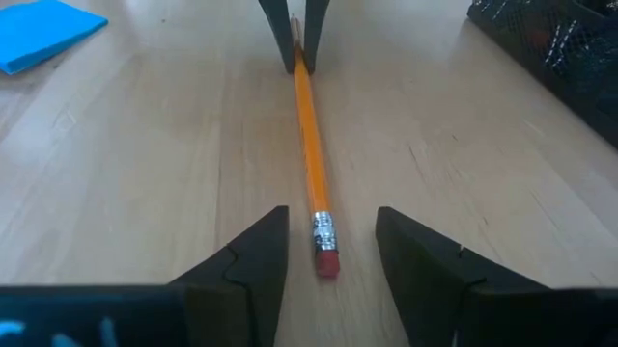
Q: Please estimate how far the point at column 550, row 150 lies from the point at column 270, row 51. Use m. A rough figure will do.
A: I'd say 0.15 metres.
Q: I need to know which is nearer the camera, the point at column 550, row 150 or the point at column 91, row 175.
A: The point at column 91, row 175, I think.
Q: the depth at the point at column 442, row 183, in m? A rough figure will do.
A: Estimated at 0.12 metres.
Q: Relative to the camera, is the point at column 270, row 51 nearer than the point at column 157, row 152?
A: No
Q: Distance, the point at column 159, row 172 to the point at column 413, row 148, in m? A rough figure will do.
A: Approximately 0.11 metres.
